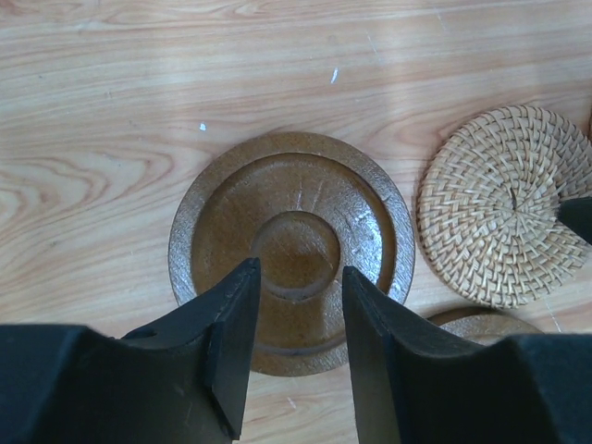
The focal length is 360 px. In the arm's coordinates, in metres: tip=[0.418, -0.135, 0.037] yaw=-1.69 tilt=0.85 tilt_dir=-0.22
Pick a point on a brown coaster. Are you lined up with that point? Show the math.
Brown coaster: at (297, 201)
Where the gripper would land if lowered vertically: (296, 265)
Gap right in the image ≈ 0.000 m
Gap up in the image ≈ 0.029 m
Image right, in the arm's axes = (cos(yaw), sin(yaw)) = (cos(-1.69), sin(-1.69)) = (-0.119, -0.993)
Image up, in the arm's axes = (-sin(yaw), cos(yaw)) = (0.993, -0.119)
Move = gap right × image right + gap up × image up = 0.000 × (-0.119, -0.993) + 0.029 × (0.993, -0.119) = (0.029, -0.003) m
Goal = tip + move = (0.418, -0.135) + (0.029, -0.003) = (0.447, -0.138) m
Distance to move = √(0.029² + (-0.003)²) = 0.029 m
Lined up (within 0.02 m)? 0.029 ≥ 0.02, so no
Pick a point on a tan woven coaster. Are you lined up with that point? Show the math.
Tan woven coaster: at (494, 240)
Where the gripper would land if lowered vertically: (296, 265)
Gap right in the image ≈ 0.101 m
Gap up in the image ≈ 0.012 m
Image right, in the arm's axes = (cos(yaw), sin(yaw)) = (cos(-1.69), sin(-1.69)) = (-0.119, -0.993)
Image up, in the arm's axes = (-sin(yaw), cos(yaw)) = (0.993, -0.119)
Move = gap right × image right + gap up × image up = 0.101 × (-0.119, -0.993) + 0.012 × (0.993, -0.119) = (0.000, -0.102) m
Goal = tip + move = (0.418, -0.135) + (0.000, -0.102) = (0.418, -0.237) m
Distance to move = √(0.000² + (-0.102)²) = 0.102 m
Lined up (within 0.02 m)? 0.102 ≥ 0.02, so no
